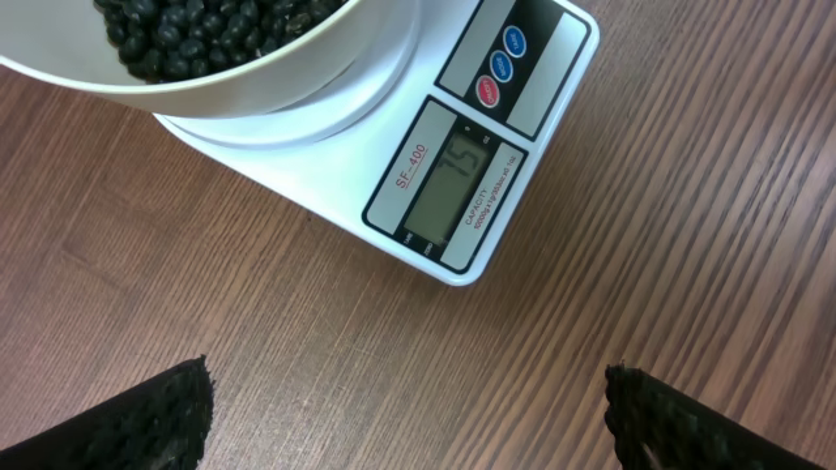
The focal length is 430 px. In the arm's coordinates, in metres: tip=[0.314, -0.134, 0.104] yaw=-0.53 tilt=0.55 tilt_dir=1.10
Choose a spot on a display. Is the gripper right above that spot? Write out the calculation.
Display: pixel (463, 161)
Spot straight below the gripper: (424, 325)
Gap right in the image ≈ 0.017 m
Gap up in the image ≈ 0.080 m
Image right, in the arm's axes = (cos(yaw), sin(yaw)) = (cos(-0.53), sin(-0.53)) = (0.863, -0.506)
Image up, in the arm's axes = (-sin(yaw), cos(yaw)) = (0.506, 0.863)
Move = gap right × image right + gap up × image up = 0.017 × (0.863, -0.506) + 0.080 × (0.506, 0.863) = (0.055, 0.060) m
New position = tip + move = (0.314, -0.134) + (0.055, 0.060) = (0.369, -0.074) m
Distance to move = √(0.055² + 0.060²) = 0.081 m
Lined up (within 0.02 m)? 0.081 ≥ 0.02, so no
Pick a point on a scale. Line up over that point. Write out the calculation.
Scale: pixel (405, 150)
Spot straight below the gripper: (424, 325)
Gap right in the image ≈ -0.010 m
Gap up in the image ≈ 0.082 m
Image right, in the arm's axes = (cos(yaw), sin(yaw)) = (cos(-0.53), sin(-0.53)) = (0.863, -0.506)
Image up, in the arm's axes = (-sin(yaw), cos(yaw)) = (0.506, 0.863)
Move = gap right × image right + gap up × image up = -0.010 × (0.863, -0.506) + 0.082 × (0.506, 0.863) = (0.033, 0.076) m
New position = tip + move = (0.314, -0.134) + (0.033, 0.076) = (0.347, -0.058) m
Distance to move = √(0.033² + 0.076²) = 0.083 m
Lined up before the move (within 0.02 m)? 0.083 ≥ 0.02, so no
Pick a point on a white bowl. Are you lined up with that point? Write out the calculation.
White bowl: pixel (56, 47)
Spot straight below the gripper: (424, 325)
Gap right in the image ≈ -0.133 m
Gap up in the image ≈ 0.104 m
Image right, in the arm's axes = (cos(yaw), sin(yaw)) = (cos(-0.53), sin(-0.53)) = (0.863, -0.506)
Image up, in the arm's axes = (-sin(yaw), cos(yaw)) = (0.506, 0.863)
Move = gap right × image right + gap up × image up = -0.133 × (0.863, -0.506) + 0.104 × (0.506, 0.863) = (-0.062, 0.157) m
New position = tip + move = (0.314, -0.134) + (-0.062, 0.157) = (0.252, 0.023) m
Distance to move = √((-0.062)² + 0.157²) = 0.169 m
Lined up (within 0.02 m)? 0.169 ≥ 0.02, so no
